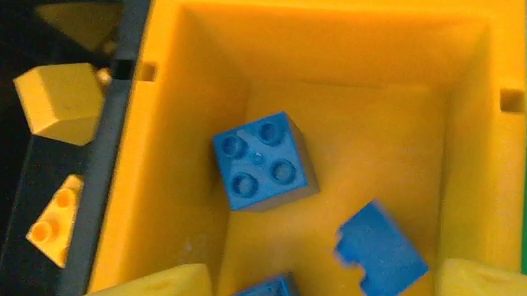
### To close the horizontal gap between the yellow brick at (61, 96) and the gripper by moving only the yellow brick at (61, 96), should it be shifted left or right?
Right

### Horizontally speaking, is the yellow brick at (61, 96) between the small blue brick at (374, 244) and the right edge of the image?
No

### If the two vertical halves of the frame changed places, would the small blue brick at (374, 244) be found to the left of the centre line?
Yes

